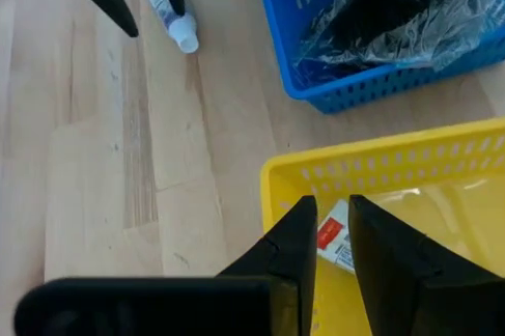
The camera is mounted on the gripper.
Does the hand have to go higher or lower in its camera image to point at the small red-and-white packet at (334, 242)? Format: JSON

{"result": "down"}

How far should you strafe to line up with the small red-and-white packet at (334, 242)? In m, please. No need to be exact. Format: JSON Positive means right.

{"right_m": 0.01}

